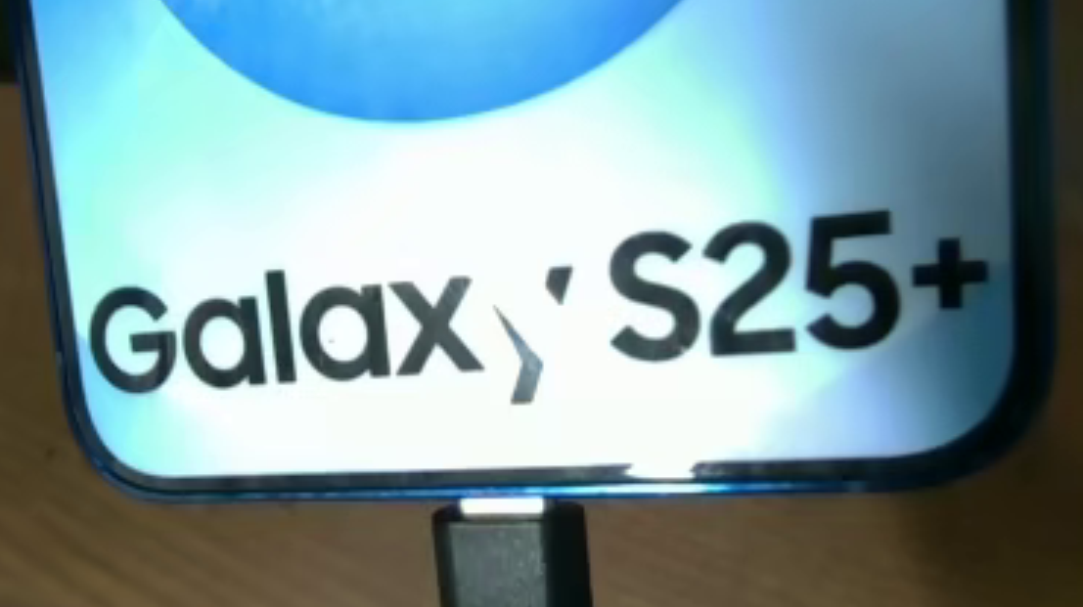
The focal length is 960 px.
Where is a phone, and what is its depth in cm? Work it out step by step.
Position in the image: (544, 165)
Edge pixels: (39, 190), (1049, 190)
Apparent size = 1049 - 39 = 1010 px
True size ≈ 7.4 cm
Distance from the camera = focal length · true size / apparent size = 960 · 7.4 / 1010 = 7.0 cm
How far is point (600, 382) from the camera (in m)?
0.07
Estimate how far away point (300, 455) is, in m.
0.07
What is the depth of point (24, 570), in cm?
30.1
